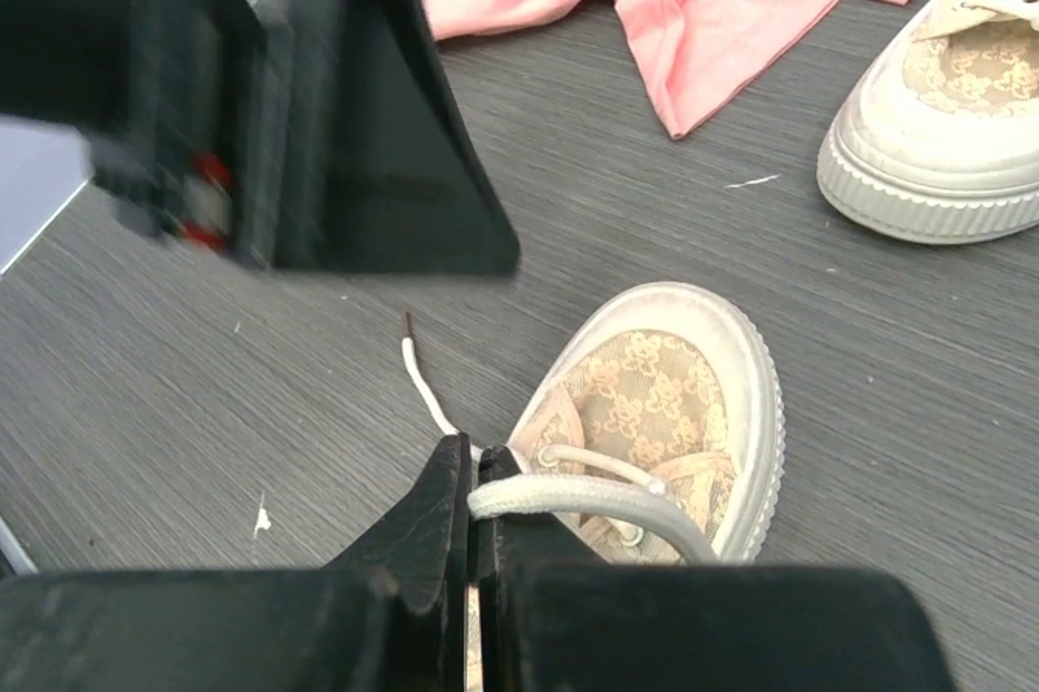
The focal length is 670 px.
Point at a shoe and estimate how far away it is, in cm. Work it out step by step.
Location: (645, 440)
Endpoints: (538, 386), (782, 466)
Size in pixels = sqrt((782 - 538)**2 + (466 - 386)**2) = 257 px
Real size ~ 9.4 cm
Depth = focal length * real size / size in pixels = 670 * 9.4 / 257 = 24.5 cm
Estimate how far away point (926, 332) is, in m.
0.270
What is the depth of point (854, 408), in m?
0.266
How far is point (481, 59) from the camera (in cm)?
42.0
